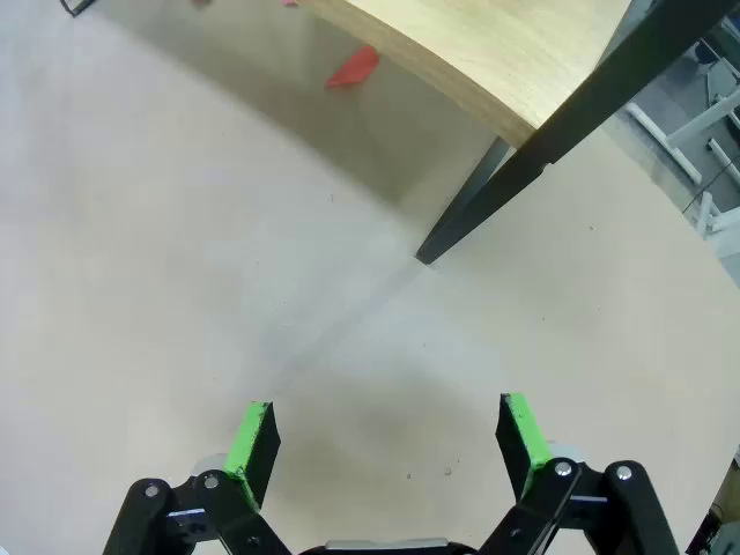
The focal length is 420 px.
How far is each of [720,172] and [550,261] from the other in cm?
230.0

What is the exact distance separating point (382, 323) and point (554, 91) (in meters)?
0.18

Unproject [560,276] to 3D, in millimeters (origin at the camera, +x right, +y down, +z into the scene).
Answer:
(138, -8, 280)

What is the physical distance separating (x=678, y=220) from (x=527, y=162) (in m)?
0.30

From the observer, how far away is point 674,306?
0.29 meters

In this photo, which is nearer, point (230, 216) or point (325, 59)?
point (230, 216)

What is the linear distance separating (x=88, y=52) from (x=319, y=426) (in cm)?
36.3

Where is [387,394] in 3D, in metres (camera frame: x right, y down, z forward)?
(0.011, 0.066, 0.253)

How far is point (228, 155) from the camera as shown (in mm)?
263

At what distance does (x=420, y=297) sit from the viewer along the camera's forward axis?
0.26m

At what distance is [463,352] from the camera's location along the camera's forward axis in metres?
0.26

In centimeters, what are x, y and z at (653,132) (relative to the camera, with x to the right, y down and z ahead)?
(130.7, -71.7, 150.2)

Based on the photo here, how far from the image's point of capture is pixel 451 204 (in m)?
0.28

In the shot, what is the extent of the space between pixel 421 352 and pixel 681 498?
0.30m

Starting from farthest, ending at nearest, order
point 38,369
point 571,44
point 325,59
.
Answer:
point 325,59
point 38,369
point 571,44

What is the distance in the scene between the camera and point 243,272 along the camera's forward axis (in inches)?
9.95

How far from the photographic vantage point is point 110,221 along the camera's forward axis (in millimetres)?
245

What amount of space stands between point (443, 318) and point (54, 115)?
347 mm

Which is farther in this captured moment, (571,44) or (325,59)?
(325,59)

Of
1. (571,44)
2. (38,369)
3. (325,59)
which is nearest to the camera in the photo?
(571,44)

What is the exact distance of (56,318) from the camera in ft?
0.76

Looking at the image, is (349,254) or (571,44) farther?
(349,254)

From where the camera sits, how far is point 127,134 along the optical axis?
255 millimetres
